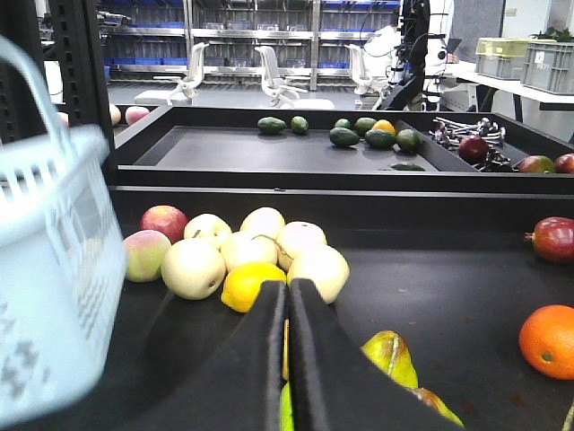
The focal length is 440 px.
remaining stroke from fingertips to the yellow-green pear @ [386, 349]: 9.1 inches
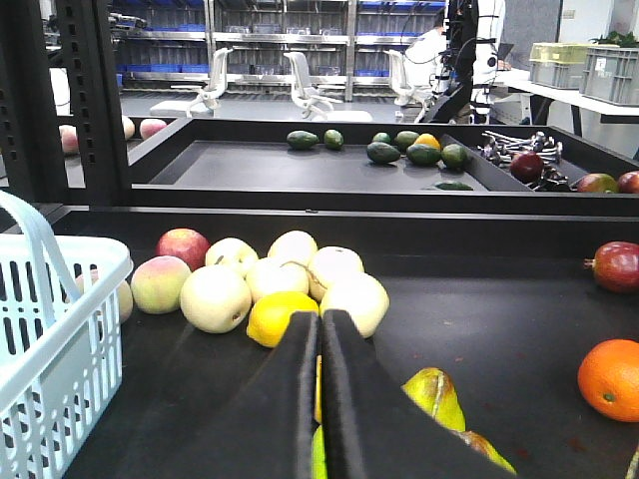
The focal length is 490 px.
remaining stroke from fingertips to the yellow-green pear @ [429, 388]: 9.1 inches
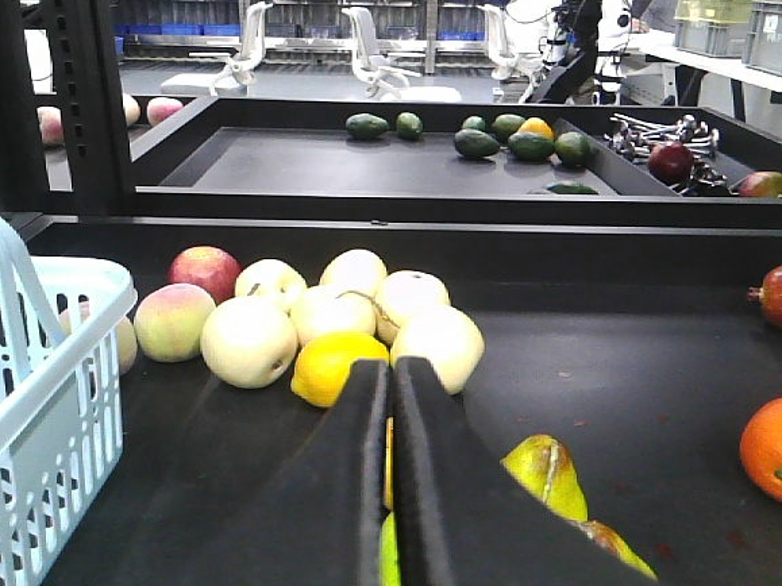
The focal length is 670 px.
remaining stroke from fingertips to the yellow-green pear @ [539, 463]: 9.1 inches
